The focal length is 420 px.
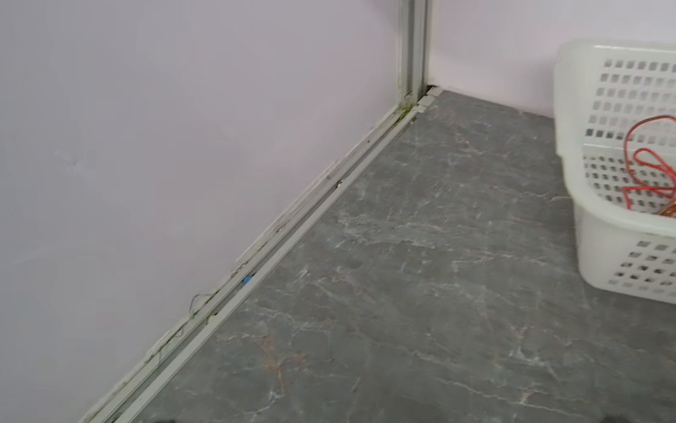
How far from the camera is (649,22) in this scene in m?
0.415

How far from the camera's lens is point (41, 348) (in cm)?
29.2

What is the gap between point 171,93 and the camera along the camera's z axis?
0.313m

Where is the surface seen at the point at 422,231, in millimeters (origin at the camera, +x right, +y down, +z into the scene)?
(81, 18, 385)

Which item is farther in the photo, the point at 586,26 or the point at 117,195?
the point at 586,26

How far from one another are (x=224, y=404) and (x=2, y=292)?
143 mm

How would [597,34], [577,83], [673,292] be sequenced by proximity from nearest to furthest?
1. [673,292]
2. [577,83]
3. [597,34]

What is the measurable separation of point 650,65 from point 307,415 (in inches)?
17.18

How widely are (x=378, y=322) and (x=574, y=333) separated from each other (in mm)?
146

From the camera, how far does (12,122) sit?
0.243 meters

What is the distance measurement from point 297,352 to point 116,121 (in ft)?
0.627

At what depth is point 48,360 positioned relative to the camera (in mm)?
299

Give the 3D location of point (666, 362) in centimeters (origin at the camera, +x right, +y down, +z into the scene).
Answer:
(22.8, 9.8, 26.6)

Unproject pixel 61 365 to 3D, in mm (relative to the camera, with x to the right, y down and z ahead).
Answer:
(-186, 98, 307)

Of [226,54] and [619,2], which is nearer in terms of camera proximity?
[226,54]

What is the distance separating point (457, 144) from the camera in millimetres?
477

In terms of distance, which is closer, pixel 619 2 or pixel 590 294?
pixel 590 294

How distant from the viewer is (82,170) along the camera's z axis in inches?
11.05

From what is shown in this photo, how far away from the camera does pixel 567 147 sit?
0.277 m

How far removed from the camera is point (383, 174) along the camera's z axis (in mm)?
450

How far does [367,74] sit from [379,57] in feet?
0.109

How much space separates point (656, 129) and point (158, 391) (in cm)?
51.0

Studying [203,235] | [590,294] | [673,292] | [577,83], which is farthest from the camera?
[577,83]
